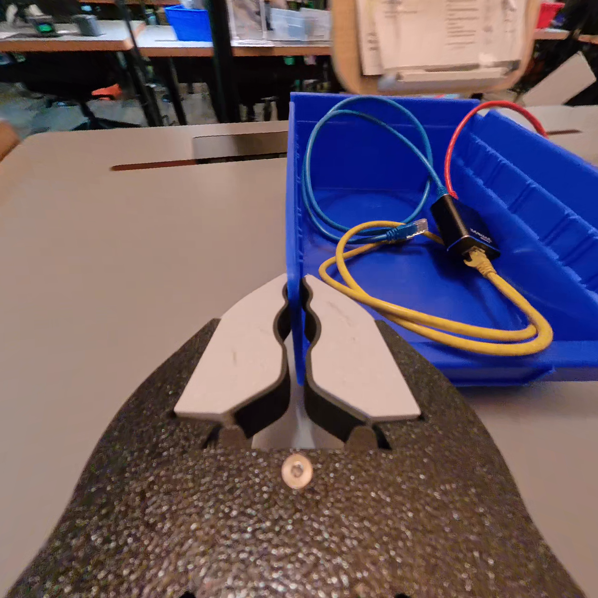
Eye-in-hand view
As the crow flies, pixel (463, 84) to the table seen at (129, 258) is 50.0 centimeters.
As for pixel (111, 209) and the table seen at (129, 258), the farther away is pixel (111, 209).
Checking pixel (164, 51) against pixel (37, 201), the one with less depth is pixel (37, 201).
